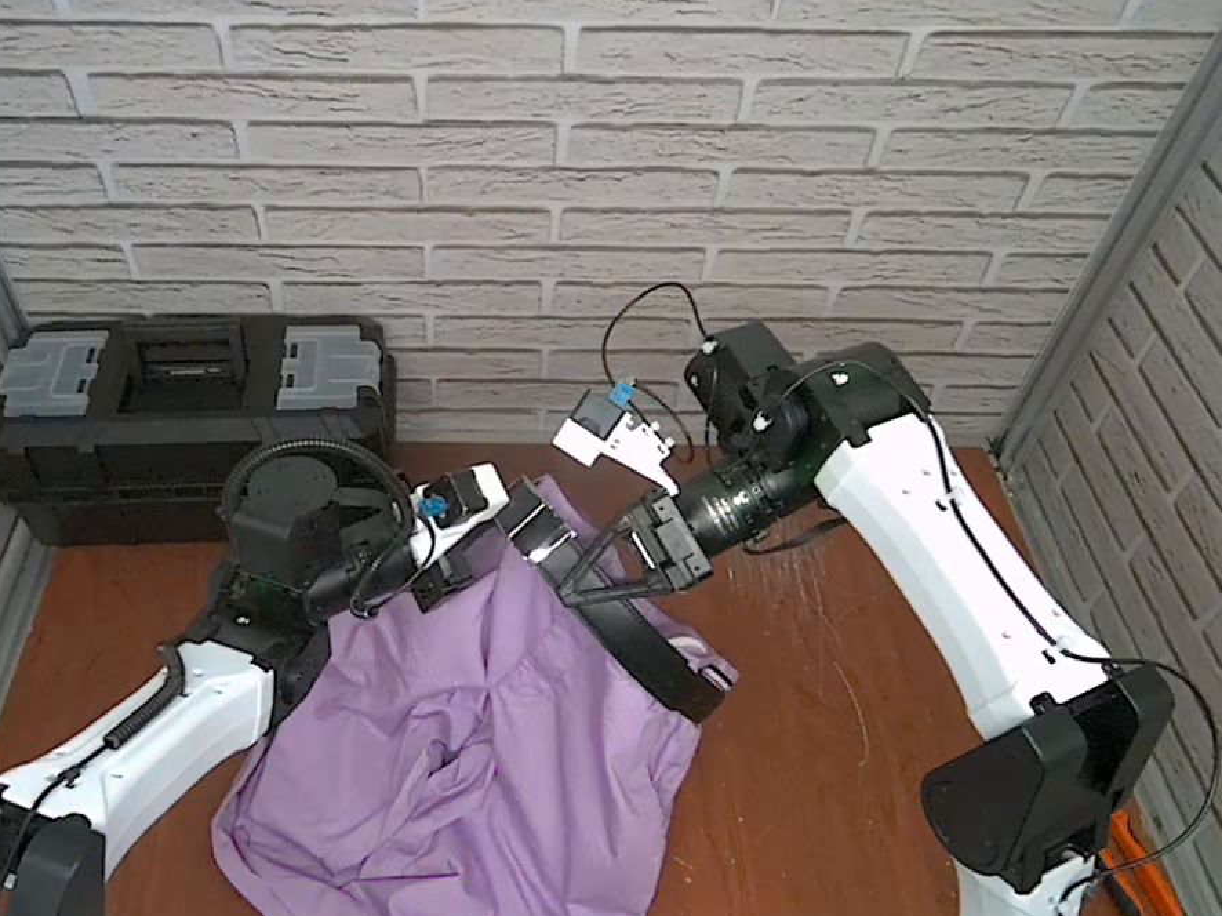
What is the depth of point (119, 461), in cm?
101.3
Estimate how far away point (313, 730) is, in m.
0.929
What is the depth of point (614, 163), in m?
0.998
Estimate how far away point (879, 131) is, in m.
0.972
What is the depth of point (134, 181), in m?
1.014
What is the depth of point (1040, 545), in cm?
119.5
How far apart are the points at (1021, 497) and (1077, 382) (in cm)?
16.2
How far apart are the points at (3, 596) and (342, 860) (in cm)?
54.6
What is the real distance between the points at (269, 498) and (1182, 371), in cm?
89.0
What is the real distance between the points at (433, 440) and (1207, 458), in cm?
79.7
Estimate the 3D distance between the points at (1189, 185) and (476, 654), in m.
0.825
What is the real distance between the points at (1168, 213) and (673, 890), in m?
0.820
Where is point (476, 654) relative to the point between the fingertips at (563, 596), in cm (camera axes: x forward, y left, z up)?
13.6, 6.3, -5.7
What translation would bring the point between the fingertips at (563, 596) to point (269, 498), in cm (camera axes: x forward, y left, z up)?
-6.9, 19.3, 6.7
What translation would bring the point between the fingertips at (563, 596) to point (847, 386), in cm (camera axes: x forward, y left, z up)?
-12.2, -15.8, 13.0
